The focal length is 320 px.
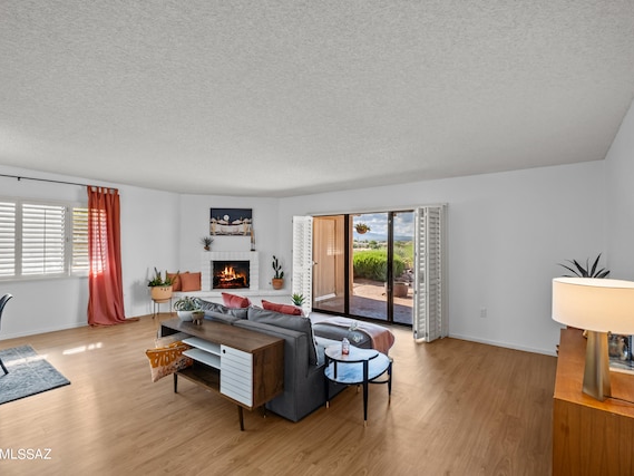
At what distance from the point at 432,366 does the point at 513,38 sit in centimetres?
343

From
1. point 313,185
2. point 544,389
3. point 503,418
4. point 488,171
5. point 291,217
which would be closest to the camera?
point 503,418

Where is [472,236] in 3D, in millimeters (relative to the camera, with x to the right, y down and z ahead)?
(2340, -17, 4921)

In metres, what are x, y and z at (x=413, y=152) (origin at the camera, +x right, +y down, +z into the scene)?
(1.09, -0.97, 3.69)

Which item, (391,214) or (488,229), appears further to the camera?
(391,214)

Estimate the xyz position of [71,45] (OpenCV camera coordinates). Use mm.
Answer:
(-1306, -1026, 1704)

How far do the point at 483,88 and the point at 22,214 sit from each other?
6070 millimetres

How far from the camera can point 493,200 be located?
15.6 ft

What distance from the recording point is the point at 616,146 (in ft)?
10.4

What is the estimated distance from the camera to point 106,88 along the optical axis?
2.18m

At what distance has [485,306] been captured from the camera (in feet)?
15.8

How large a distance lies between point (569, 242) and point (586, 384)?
306cm

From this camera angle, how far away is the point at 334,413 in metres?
2.85

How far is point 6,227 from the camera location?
459 centimetres

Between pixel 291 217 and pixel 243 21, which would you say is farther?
pixel 291 217

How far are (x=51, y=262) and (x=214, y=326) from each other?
12.4 ft

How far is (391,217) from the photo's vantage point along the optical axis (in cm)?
588

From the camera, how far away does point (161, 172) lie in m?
4.66

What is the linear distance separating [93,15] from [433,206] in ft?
14.8

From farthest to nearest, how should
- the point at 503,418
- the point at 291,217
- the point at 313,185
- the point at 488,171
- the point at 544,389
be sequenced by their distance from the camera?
the point at 291,217 → the point at 313,185 → the point at 488,171 → the point at 544,389 → the point at 503,418

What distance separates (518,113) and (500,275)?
2.78m

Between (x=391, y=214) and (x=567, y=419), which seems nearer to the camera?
(x=567, y=419)

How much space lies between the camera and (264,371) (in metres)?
2.48
